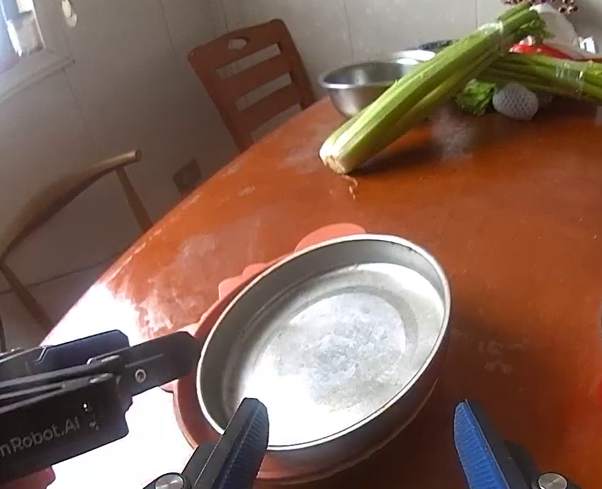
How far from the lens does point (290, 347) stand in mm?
215

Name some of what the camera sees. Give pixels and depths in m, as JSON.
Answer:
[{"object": "shallow steel plate", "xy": [331, 343], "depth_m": 0.203}, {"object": "salmon-pink eared bowl", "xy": [244, 276], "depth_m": 0.255}]

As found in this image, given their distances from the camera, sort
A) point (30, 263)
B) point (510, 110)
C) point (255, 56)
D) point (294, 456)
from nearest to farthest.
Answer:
point (294, 456) → point (510, 110) → point (30, 263) → point (255, 56)

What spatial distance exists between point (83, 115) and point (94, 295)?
2.619 ft

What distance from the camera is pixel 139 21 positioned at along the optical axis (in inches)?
39.23

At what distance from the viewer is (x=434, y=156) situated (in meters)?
0.41

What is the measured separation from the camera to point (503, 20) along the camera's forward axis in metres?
0.43

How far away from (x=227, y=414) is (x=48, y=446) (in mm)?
112

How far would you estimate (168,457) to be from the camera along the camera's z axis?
198 millimetres

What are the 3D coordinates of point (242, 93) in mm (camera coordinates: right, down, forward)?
(-181, -439, 1083)

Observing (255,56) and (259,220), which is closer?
(259,220)

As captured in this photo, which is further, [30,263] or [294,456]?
[30,263]

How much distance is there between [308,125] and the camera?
56.9 centimetres

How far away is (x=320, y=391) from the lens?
0.18 m

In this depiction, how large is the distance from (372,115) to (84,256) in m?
0.89

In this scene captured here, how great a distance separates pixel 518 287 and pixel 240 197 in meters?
0.30

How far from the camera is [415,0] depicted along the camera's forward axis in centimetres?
95.7

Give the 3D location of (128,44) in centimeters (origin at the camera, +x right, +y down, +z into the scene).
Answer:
(-53.0, -60.6, 98.5)
